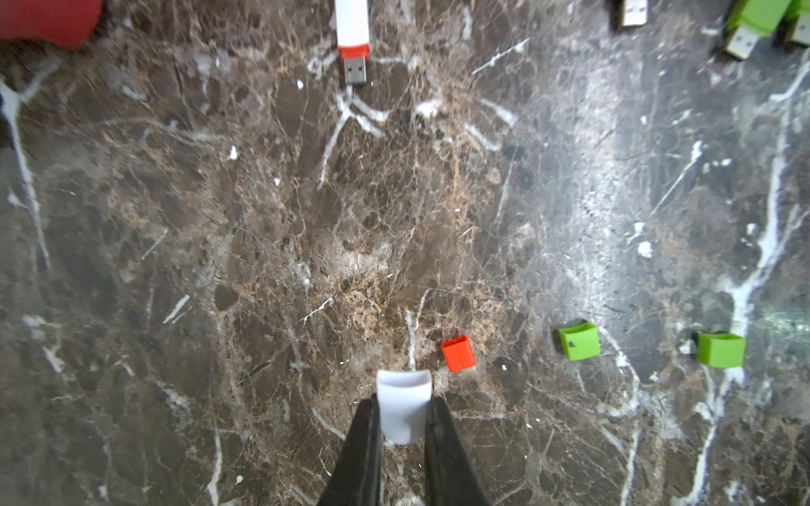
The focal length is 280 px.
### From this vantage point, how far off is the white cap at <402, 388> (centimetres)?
8.9 centimetres

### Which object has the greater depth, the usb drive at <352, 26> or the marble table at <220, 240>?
The marble table

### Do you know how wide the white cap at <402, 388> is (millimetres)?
15 millimetres

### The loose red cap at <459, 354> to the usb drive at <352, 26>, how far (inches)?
7.3 inches

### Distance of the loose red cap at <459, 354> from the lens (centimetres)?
17.2 centimetres

